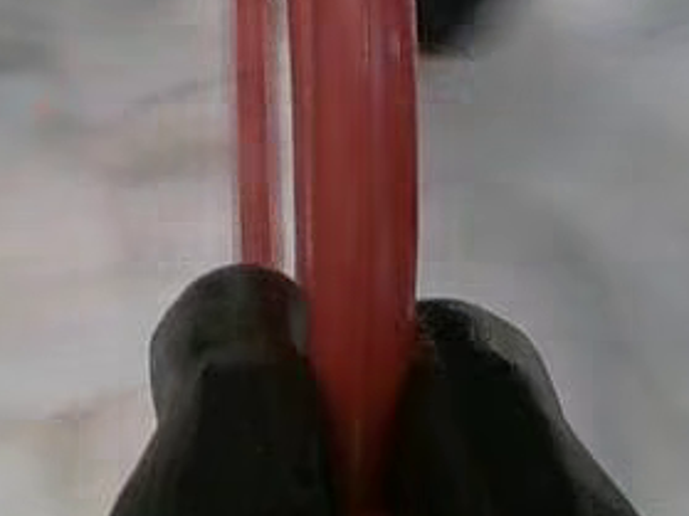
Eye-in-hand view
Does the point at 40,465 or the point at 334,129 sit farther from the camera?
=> The point at 40,465.
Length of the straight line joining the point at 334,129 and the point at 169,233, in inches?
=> About 27.9 inches.
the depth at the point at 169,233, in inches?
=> About 30.4 inches.
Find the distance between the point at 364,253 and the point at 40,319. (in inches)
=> About 29.0 inches.
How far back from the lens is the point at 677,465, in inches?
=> About 26.9 inches.
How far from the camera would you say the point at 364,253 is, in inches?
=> About 3.0 inches.
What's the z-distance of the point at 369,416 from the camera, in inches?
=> About 3.1 inches.
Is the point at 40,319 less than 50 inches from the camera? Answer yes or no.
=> Yes.
